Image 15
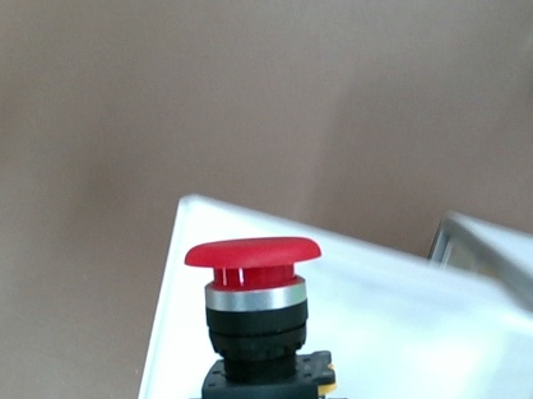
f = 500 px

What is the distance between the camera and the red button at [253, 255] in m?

I'd say 0.135 metres.

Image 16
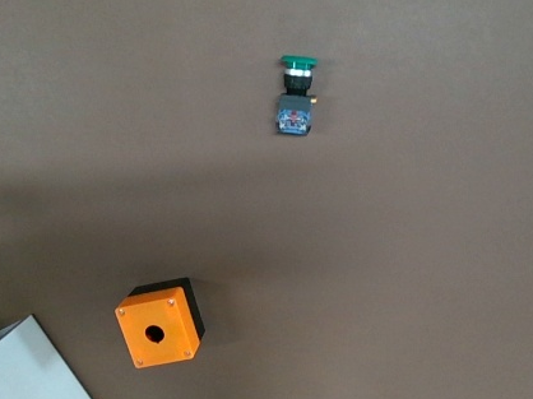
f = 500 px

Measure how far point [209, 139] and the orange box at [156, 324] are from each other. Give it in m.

Looks like 0.215 metres.

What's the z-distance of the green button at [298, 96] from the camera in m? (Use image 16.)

Depth: 0.528 metres.

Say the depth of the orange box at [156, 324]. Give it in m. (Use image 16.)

The camera is 0.551 metres from the orange box at [156, 324].

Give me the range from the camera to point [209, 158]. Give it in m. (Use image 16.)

0.569 metres or so.

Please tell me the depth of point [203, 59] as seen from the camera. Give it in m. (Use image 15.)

Around 0.381 metres.

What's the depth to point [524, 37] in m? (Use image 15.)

It's roughly 0.342 metres from the lens.

